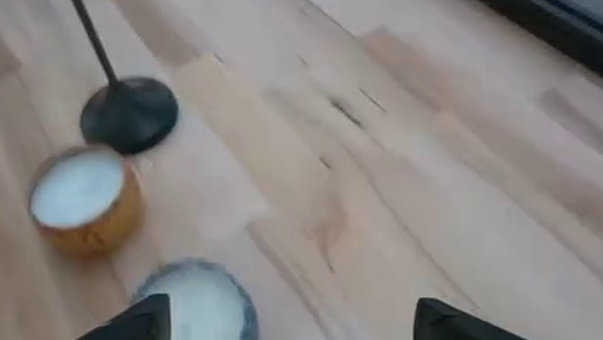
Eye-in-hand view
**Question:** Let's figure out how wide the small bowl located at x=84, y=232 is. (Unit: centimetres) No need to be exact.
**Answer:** Approx. 6 cm.

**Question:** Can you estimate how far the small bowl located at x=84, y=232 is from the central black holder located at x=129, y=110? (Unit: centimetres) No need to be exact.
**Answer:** Approx. 10 cm.

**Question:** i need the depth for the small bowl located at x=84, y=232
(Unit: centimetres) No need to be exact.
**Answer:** Approx. 25 cm.

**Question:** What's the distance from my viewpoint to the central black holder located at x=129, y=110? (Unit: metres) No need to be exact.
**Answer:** Approx. 0.31 m.

